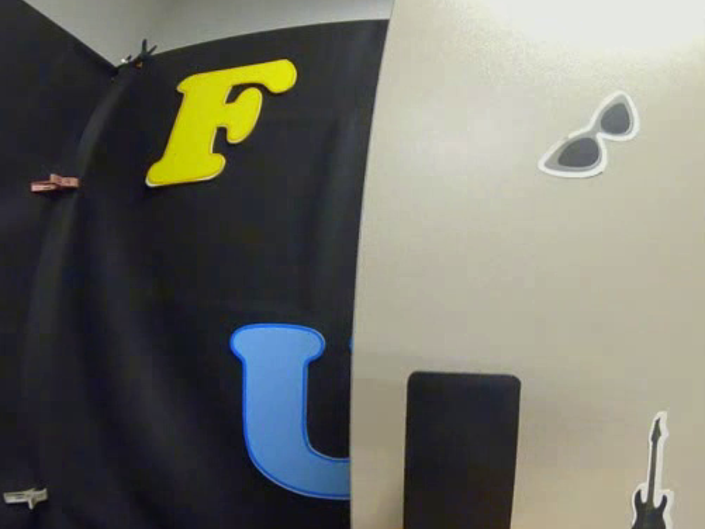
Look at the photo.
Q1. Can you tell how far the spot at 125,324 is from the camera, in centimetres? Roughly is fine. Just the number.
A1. 80

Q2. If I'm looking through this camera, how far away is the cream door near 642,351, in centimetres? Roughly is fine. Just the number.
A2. 16

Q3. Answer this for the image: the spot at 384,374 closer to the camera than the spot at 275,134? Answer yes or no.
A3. yes

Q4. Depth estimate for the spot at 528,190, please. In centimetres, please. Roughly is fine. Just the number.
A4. 18

